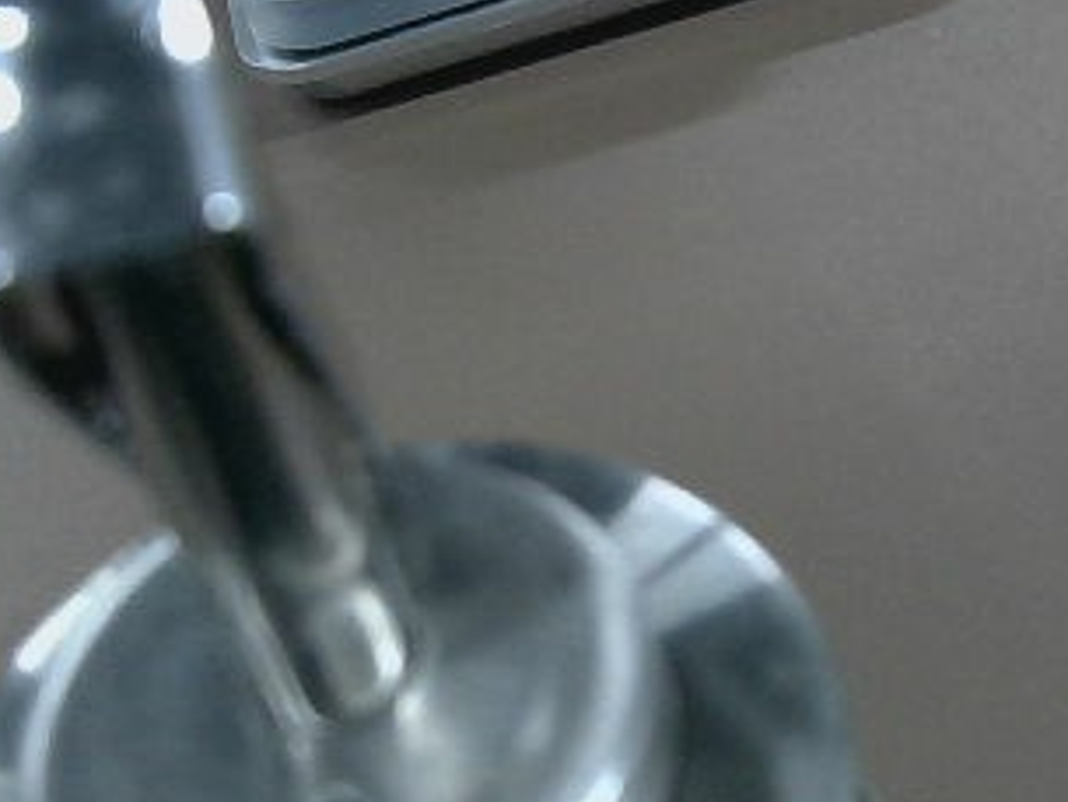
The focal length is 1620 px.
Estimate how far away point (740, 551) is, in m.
0.131
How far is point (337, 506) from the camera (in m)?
0.105
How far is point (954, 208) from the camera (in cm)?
36.3
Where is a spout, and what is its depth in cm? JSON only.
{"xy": [89, 152], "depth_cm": 9.0}
